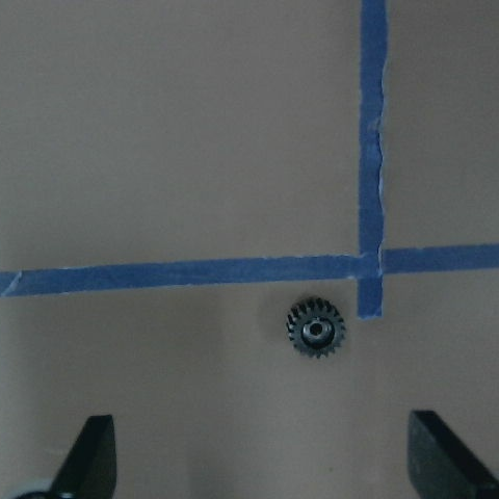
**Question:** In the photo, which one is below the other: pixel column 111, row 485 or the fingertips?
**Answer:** Pixel column 111, row 485

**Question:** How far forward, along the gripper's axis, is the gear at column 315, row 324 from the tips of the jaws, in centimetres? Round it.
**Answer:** Approx. 3 centimetres

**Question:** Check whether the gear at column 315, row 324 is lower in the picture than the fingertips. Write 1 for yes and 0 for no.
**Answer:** 0

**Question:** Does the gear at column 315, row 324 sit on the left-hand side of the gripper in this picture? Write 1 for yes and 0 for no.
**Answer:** 0

